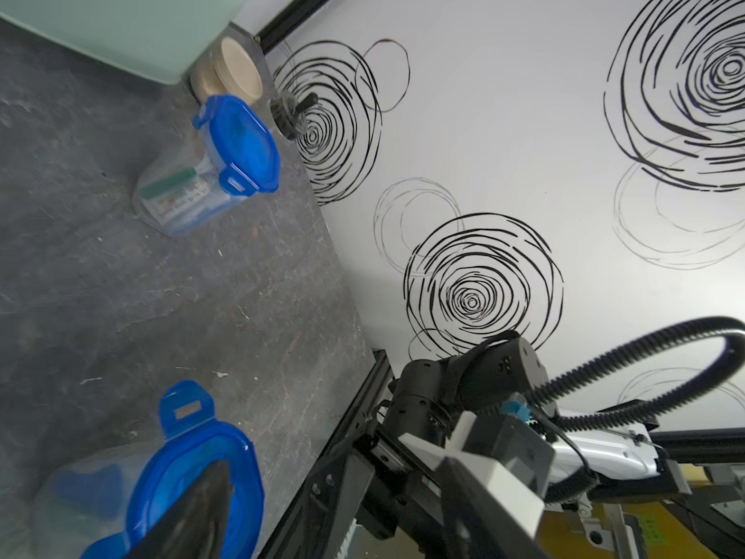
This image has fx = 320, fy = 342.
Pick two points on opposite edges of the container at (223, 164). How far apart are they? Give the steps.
Real span ≈ 15.6 cm
Edges: (164, 232), (261, 122)
Apparent span = sqrt((261 - 164)^2 + (232 - 122)^2) = 147 px
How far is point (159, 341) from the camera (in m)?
0.33
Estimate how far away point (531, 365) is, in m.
0.24
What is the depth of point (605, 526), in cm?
70.0
